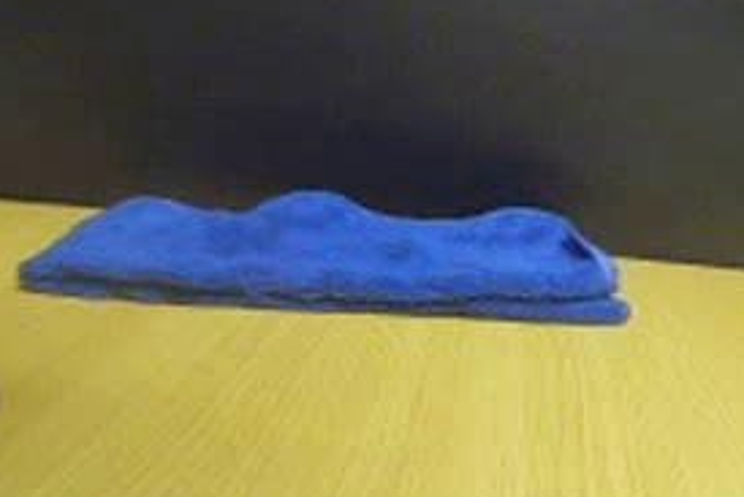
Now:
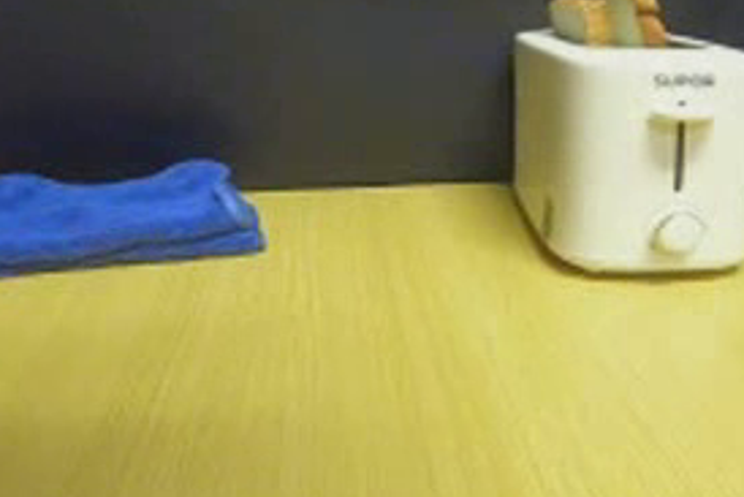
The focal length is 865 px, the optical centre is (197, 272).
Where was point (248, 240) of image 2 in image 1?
[613, 308]
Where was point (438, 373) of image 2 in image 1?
out of view
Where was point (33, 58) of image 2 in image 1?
[400, 61]
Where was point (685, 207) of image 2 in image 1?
out of view
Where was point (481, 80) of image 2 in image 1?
out of view
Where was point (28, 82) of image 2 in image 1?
[387, 88]
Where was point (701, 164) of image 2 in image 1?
out of view
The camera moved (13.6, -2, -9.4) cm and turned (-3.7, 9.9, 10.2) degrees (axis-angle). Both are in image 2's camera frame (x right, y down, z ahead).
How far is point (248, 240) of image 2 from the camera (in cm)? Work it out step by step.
Same point in image 1: (613, 308)
Lens distortion: too large to triangulate
Depth by eye ≈ 61.3 cm
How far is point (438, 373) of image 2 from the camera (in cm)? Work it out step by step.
Same point in image 1: out of view, so can't triangulate
Depth by eye ≈ 42.4 cm
